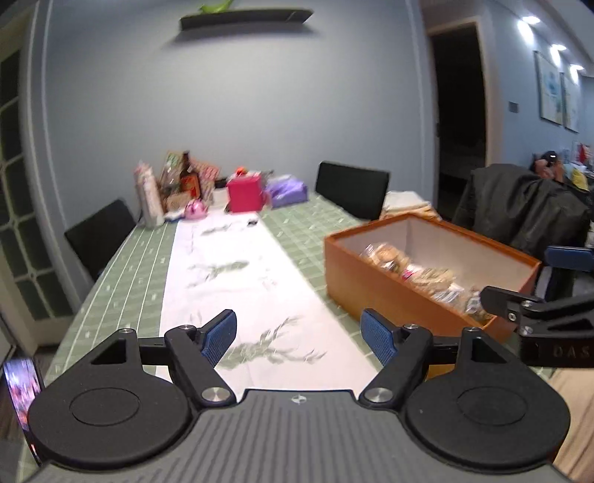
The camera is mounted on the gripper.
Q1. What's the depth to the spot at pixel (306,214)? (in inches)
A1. Its depth is about 35.7 in.

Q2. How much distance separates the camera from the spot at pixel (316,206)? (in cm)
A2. 97.0 cm or so.

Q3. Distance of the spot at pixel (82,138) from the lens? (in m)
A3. I'd say 0.908 m.

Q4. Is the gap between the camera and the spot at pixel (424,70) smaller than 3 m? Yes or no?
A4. Yes.

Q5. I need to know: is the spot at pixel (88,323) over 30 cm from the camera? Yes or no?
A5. Yes.

